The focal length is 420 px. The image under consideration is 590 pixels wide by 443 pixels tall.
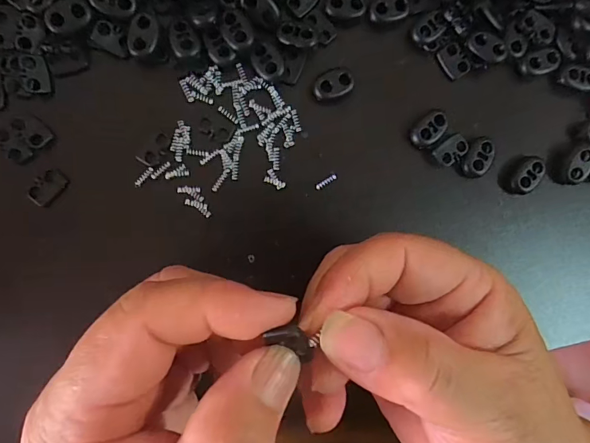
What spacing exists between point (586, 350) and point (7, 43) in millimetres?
1288

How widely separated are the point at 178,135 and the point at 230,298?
118 mm

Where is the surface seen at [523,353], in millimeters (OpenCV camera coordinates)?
(73, 42, 133)

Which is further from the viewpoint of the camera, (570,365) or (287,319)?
(570,365)

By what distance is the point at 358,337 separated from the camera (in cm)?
11.7

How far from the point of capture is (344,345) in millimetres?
116

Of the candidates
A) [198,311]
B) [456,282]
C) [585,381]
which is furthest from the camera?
[585,381]

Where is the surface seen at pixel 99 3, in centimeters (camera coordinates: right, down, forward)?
(-9.1, -10.1, 19.4)

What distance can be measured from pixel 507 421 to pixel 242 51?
184 mm

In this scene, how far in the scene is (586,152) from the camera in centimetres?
22.0

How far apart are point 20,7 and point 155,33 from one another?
6.3cm

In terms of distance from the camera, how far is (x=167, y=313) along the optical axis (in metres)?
0.109

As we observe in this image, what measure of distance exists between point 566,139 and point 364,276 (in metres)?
0.172

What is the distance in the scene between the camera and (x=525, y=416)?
4.79 inches

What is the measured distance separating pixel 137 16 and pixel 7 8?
60 mm

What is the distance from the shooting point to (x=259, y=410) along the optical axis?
4.42 inches

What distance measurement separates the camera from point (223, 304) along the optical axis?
0.365 feet

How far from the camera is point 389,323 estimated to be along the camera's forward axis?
119 millimetres

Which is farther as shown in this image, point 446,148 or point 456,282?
point 446,148

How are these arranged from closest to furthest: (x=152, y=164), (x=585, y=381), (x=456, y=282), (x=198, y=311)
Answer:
(x=198, y=311), (x=456, y=282), (x=152, y=164), (x=585, y=381)

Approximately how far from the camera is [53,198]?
20.1cm

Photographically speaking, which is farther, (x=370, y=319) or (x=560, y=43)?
(x=560, y=43)

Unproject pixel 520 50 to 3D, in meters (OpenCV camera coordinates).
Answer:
(0.119, -0.090, 0.220)
